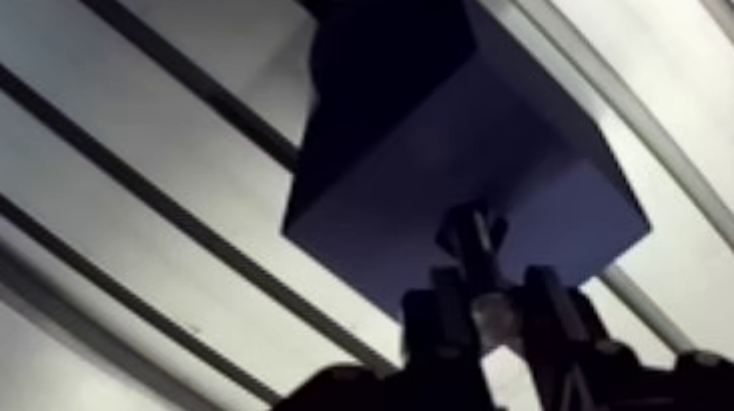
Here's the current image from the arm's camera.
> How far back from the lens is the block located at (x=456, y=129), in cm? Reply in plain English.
Around 19.2 centimeters.
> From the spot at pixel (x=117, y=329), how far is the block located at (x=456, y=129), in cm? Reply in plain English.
approx 20.3 centimeters
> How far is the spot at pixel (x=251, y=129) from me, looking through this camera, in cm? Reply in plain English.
I'd estimate 27.8 centimeters.
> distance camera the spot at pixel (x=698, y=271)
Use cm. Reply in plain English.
Approximately 29.9 centimeters.
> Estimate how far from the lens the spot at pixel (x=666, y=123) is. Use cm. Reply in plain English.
Maybe 26.5 centimeters.
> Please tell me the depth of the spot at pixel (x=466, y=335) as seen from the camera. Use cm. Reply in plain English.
The spot at pixel (x=466, y=335) sits about 14.4 centimeters away.
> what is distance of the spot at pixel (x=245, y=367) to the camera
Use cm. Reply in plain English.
It's 33.1 centimeters away.
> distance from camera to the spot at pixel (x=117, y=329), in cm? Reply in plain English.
Close to 32.6 centimeters.
